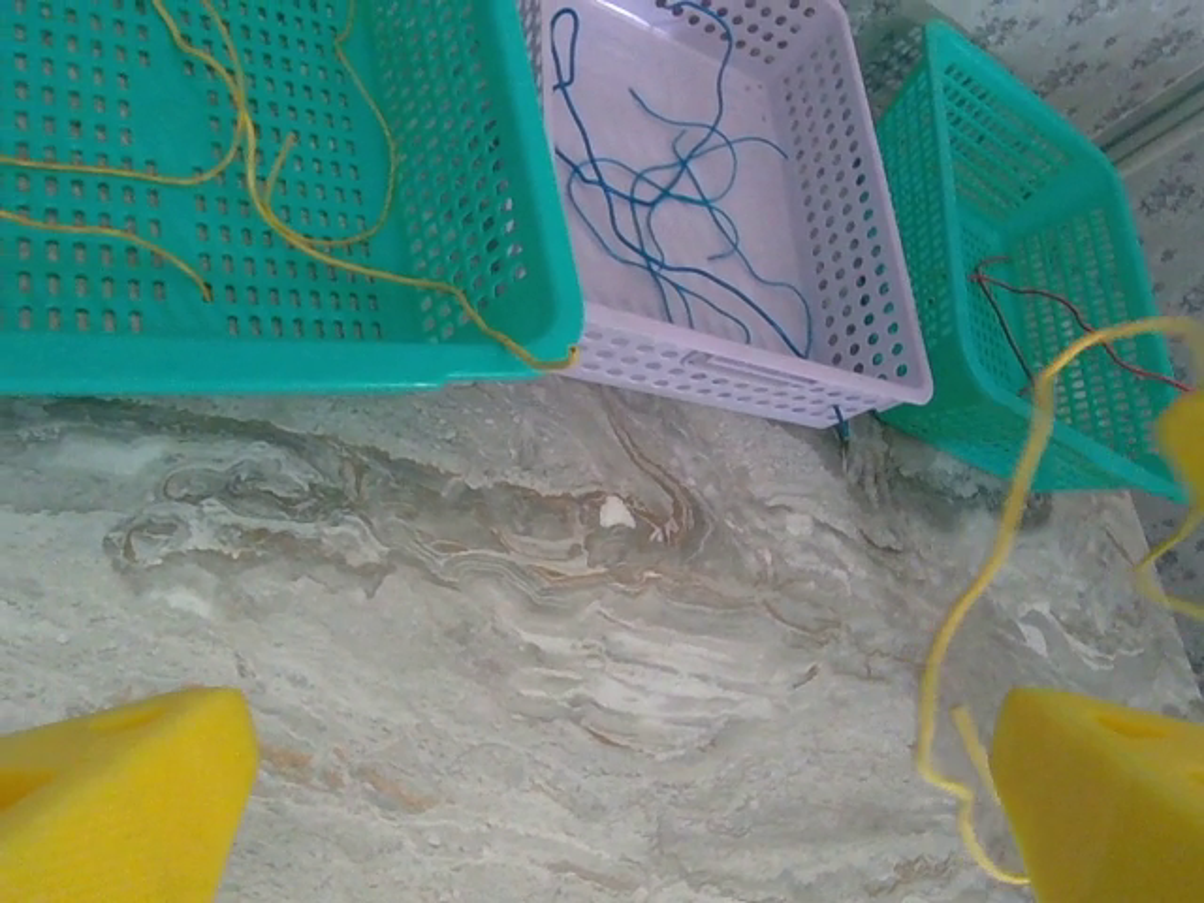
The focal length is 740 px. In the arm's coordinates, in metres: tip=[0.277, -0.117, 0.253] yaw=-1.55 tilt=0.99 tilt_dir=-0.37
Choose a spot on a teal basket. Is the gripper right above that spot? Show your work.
Teal basket: at (98, 85)
Going straight down, the gripper lands at: (309, 774)
Offset right in the image ≈ -0.137 m
Offset up in the image ≈ 0.277 m
Image right, in the arm's axes = (cos(yaw), sin(yaw)) = (cos(-1.55), sin(-1.55)) = (0.021, -1.000)
Image up, in the arm's axes = (-sin(yaw), cos(yaw)) = (1.000, 0.021)
Move = offset right · image right + offset up · image up = -0.137 · (0.021, -1.000) + 0.277 · (1.000, 0.021) = (0.274, 0.143) m
Target = tip + move = (0.277, -0.117) + (0.274, 0.143) = (0.551, 0.026) m
Length of the move = √(0.274² + 0.143²) = 0.309 m
Lined up (within 0.02 m)? 0.309 ≥ 0.02, so no
